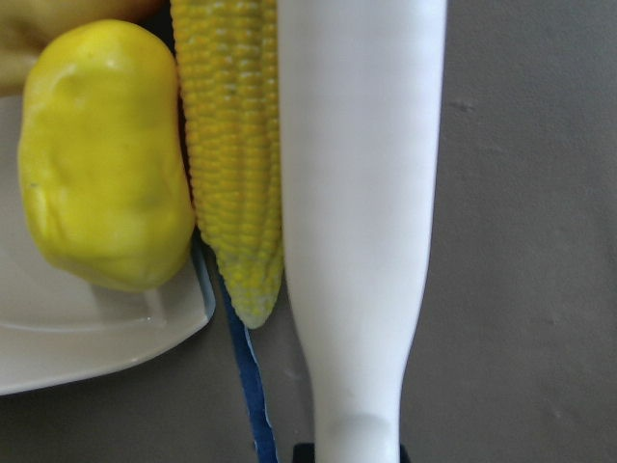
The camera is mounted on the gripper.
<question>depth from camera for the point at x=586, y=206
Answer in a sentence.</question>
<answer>The camera sees the point at x=586, y=206 at a depth of 16.8 centimeters.</answer>
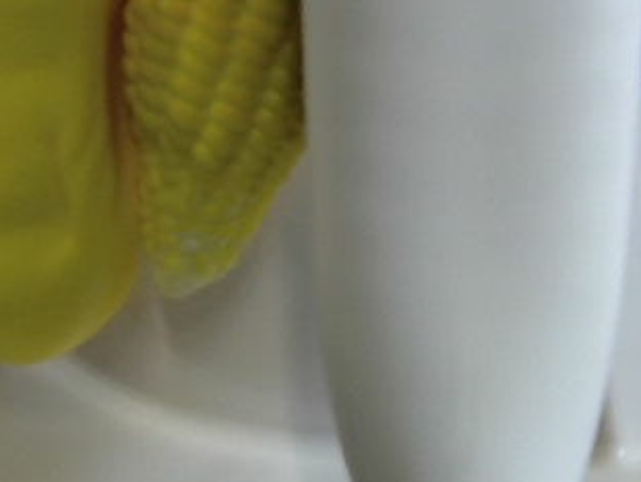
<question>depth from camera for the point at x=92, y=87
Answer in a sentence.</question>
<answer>The camera sees the point at x=92, y=87 at a depth of 14.9 centimeters.</answer>
